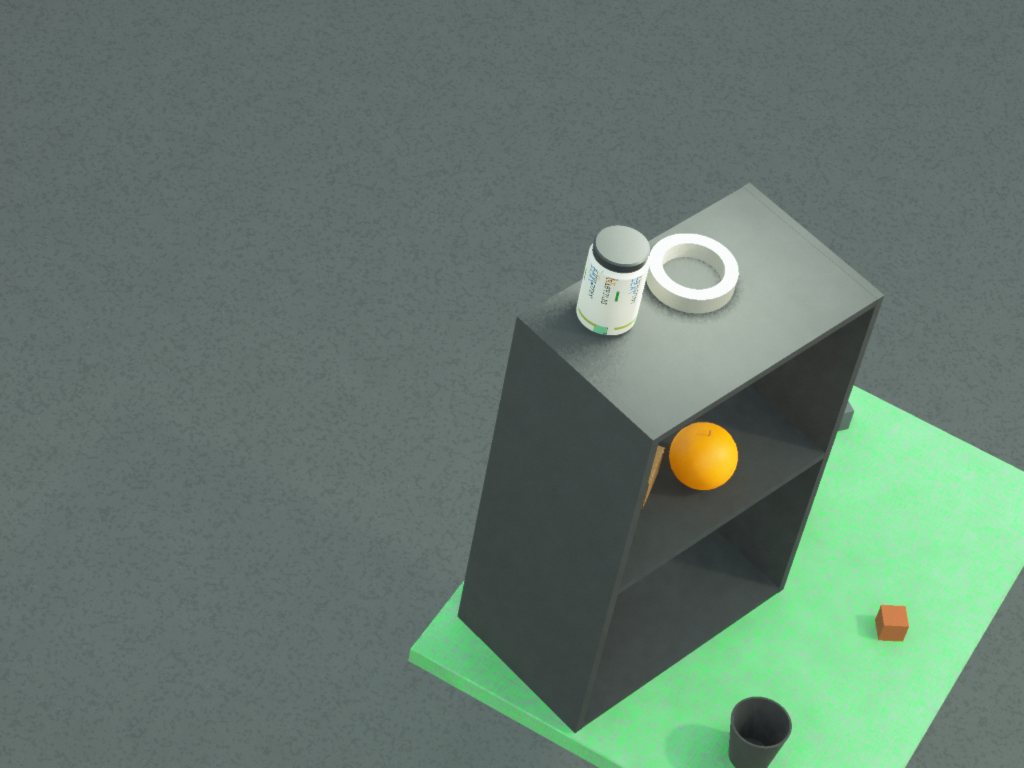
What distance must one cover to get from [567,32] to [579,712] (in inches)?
101.75

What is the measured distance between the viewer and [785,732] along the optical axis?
3.452 m

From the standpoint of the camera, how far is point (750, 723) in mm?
3492

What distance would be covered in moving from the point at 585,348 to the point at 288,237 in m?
2.203

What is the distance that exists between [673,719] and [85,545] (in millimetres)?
1527

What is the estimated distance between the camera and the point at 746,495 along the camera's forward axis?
11.131 ft

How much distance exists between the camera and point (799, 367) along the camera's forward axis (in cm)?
341.9

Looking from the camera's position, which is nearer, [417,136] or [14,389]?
[14,389]

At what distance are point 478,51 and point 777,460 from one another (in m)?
2.415

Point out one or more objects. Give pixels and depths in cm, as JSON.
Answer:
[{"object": "block", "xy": [892, 623], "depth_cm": 362.5}]

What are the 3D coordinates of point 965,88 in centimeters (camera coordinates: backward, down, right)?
(-581.5, -62.7, 96.2)

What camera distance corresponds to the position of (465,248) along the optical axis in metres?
5.304

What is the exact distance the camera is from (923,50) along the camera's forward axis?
5.879m

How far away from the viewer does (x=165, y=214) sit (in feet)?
17.246

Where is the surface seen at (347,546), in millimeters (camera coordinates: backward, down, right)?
(-4785, 284, -287)

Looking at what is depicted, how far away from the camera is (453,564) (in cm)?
479.0

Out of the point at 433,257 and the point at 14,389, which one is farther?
the point at 433,257

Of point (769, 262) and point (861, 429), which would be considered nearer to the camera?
point (769, 262)
